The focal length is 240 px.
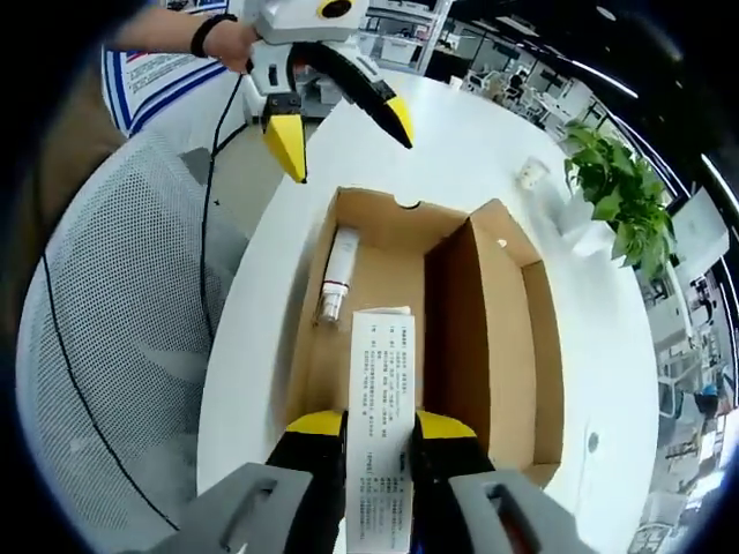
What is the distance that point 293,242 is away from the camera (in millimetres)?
296

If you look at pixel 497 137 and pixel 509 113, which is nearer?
pixel 497 137

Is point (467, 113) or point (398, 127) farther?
point (467, 113)

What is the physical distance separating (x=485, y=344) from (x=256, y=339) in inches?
9.01

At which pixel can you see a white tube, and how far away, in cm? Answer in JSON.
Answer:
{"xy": [337, 271], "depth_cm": 25.9}

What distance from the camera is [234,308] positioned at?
24.5cm

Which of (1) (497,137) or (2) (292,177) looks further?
(1) (497,137)

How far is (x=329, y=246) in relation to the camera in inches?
10.41

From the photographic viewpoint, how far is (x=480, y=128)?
2.123 ft

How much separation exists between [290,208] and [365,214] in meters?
0.129

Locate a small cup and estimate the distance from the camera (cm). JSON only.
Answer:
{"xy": [531, 173], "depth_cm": 46.9}

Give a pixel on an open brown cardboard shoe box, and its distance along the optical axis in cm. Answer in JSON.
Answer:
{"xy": [445, 312], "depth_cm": 27.6}

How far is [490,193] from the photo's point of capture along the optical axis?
1.459 ft

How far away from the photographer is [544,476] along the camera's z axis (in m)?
0.161

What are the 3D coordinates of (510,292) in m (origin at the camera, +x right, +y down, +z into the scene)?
(0.164, -0.006, 0.275)

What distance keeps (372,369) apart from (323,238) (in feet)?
0.527

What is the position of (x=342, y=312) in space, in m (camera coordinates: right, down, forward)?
(-0.041, 0.016, 0.262)

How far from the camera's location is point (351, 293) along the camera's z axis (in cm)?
27.9

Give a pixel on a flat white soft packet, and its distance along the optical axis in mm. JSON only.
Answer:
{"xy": [381, 381], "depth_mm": 94}

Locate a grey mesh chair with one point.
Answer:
[104,289]

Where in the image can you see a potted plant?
(618, 185)

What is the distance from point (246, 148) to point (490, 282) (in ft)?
6.969

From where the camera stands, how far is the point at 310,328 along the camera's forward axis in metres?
0.219
